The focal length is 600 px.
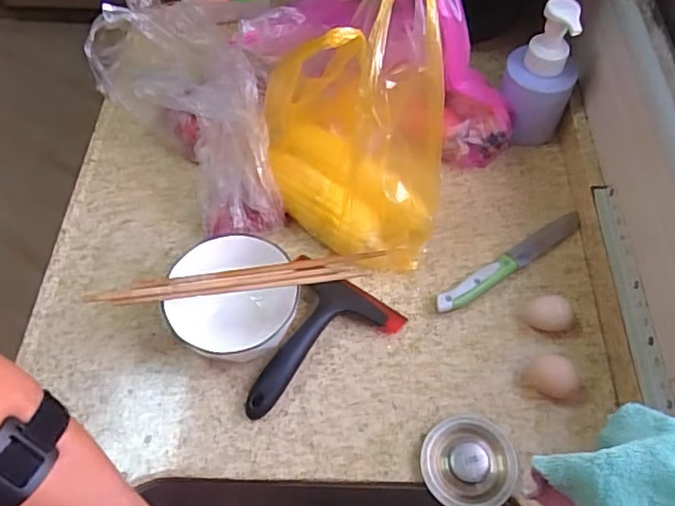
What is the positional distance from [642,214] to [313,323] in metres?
0.341

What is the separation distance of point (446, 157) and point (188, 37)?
0.334 metres

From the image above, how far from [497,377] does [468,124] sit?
29.1cm

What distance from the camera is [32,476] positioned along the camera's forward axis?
32.7cm

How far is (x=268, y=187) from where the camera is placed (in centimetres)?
63.5

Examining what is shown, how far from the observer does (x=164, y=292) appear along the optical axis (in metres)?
0.560

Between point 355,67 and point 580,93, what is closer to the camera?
point 355,67

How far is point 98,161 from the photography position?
74.5 centimetres

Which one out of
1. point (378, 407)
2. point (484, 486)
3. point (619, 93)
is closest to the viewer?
point (484, 486)

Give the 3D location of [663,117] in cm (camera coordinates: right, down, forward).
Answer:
(30.8, -12.8, 55.7)

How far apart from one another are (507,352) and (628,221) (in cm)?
18.0

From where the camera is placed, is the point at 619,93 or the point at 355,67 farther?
the point at 619,93

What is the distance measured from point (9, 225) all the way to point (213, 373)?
143.2 cm

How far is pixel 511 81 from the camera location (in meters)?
0.696

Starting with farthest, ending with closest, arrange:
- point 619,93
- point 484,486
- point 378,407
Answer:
point 619,93, point 378,407, point 484,486

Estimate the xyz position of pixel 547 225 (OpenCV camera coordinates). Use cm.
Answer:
(23.7, -3.1, 67.0)

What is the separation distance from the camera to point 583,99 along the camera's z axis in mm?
693

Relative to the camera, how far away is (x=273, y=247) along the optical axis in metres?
0.595

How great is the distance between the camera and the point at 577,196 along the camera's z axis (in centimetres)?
67.2

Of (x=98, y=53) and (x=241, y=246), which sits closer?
(x=241, y=246)

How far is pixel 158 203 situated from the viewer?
27.75 inches

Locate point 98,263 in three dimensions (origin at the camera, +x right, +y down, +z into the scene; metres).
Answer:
(-0.259, 0.011, 0.665)

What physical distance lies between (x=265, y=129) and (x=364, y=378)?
10.63 inches
